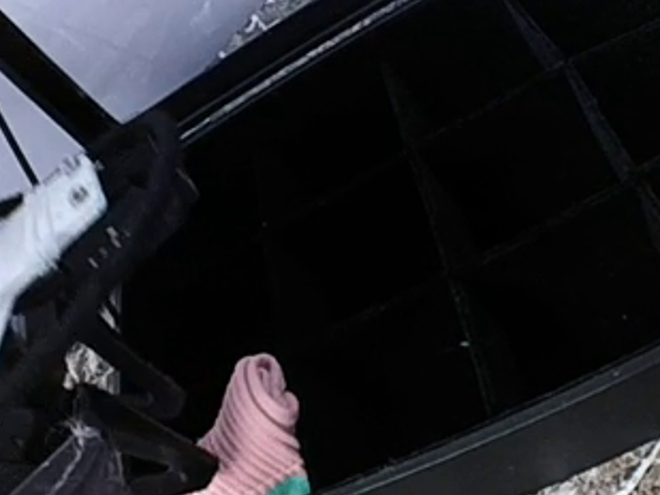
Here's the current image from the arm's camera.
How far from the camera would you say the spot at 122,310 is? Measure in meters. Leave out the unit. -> 0.382
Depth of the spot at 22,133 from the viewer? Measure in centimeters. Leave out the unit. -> 57.7
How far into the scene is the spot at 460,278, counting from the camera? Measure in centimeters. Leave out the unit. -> 29.4
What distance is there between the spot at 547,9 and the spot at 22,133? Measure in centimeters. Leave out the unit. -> 43.3
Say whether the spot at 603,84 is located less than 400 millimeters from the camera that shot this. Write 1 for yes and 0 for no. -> 1
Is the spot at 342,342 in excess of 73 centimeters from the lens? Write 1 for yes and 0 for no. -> 0
